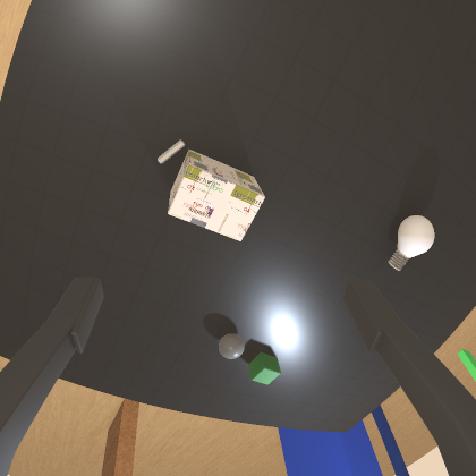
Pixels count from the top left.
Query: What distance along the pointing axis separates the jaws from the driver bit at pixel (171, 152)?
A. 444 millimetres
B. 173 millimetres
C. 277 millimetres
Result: C
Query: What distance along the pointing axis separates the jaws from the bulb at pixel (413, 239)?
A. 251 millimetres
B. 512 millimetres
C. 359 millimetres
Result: A
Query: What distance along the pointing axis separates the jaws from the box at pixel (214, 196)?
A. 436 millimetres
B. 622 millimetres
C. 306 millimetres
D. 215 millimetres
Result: D
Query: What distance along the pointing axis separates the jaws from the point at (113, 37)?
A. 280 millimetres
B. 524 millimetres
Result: A
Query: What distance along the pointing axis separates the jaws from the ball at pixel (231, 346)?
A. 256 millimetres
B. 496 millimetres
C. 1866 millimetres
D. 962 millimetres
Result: A
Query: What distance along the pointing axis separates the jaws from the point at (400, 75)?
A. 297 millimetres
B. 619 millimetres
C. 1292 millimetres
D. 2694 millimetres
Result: A
